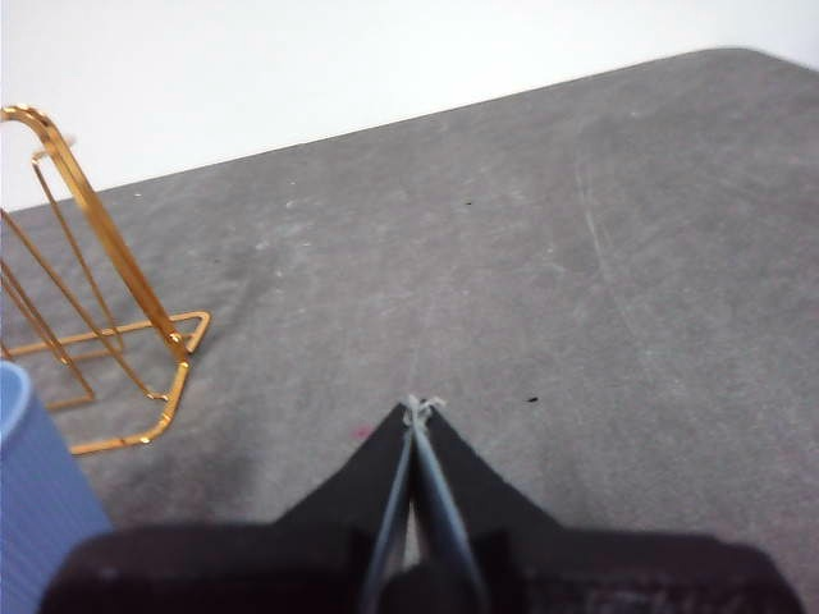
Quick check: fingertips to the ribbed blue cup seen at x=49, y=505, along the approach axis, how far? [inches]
Close to 2.3 in.
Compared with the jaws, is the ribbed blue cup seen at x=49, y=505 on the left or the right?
Left, no doubt.
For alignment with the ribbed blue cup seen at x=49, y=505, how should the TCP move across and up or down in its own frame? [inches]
It's 5.1 in to the left and 2.6 in down in the gripper's frame.
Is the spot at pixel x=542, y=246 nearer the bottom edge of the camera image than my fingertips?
No.
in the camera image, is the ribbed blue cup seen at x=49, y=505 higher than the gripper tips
No.
